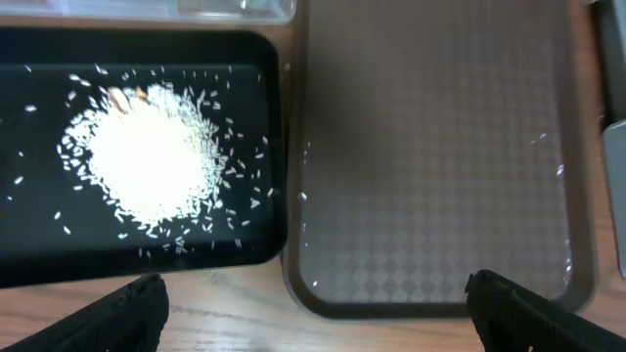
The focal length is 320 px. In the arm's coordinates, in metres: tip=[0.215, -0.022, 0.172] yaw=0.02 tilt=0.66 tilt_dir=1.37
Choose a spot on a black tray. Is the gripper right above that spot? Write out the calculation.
Black tray: pixel (38, 265)
Where the gripper would land: (278, 255)
Gap right in the picture ≈ -0.184 m
Gap up in the picture ≈ -0.008 m
Picture right, in the arm's axes = (cos(yaw), sin(yaw)) = (cos(0.02), sin(0.02)) = (1.000, 0.020)
Picture up, in the arm's axes = (-sin(yaw), cos(yaw)) = (-0.020, 1.000)
Move = gap right · picture right + gap up · picture up = -0.184 · (1.000, 0.020) + (-0.008) · (-0.020, 1.000) = (-0.184, -0.012) m
Goal = tip + move = (0.215, -0.022) + (-0.184, -0.012) = (0.031, -0.034) m
Length of the move = √((-0.184)² + (-0.012)²) = 0.184 m
Lined up (within 0.02 m)? 0.184 ≥ 0.02, so no
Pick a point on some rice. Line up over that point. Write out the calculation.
Rice: pixel (146, 161)
Where the gripper would land: (278, 255)
Gap right in the picture ≈ -0.114 m
Gap up in the picture ≈ 0.075 m
Picture right, in the arm's axes = (cos(yaw), sin(yaw)) = (cos(0.02), sin(0.02)) = (1.000, 0.020)
Picture up, in the arm's axes = (-sin(yaw), cos(yaw)) = (-0.020, 1.000)
Move = gap right · picture right + gap up · picture up = -0.114 · (1.000, 0.020) + 0.075 · (-0.020, 1.000) = (-0.116, 0.073) m
Goal = tip + move = (0.215, -0.022) + (-0.116, 0.073) = (0.099, 0.051) m
Length of the move = √((-0.116)² + 0.073²) = 0.137 m
Lined up before moving (within 0.02 m)? 0.137 ≥ 0.02, so no
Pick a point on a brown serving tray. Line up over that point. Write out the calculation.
Brown serving tray: pixel (430, 292)
Where the gripper would land: (278, 255)
Gap right in the picture ≈ 0.137 m
Gap up in the picture ≈ -0.034 m
Picture right, in the arm's axes = (cos(yaw), sin(yaw)) = (cos(0.02), sin(0.02)) = (1.000, 0.020)
Picture up, in the arm's axes = (-sin(yaw), cos(yaw)) = (-0.020, 1.000)
Move = gap right · picture right + gap up · picture up = 0.137 · (1.000, 0.020) + (-0.034) · (-0.020, 1.000) = (0.138, -0.031) m
Goal = tip + move = (0.215, -0.022) + (0.138, -0.031) = (0.353, -0.053) m
Length of the move = √(0.138² + (-0.031)²) = 0.141 m
Lined up before moving (within 0.02 m)? 0.141 ≥ 0.02, so no
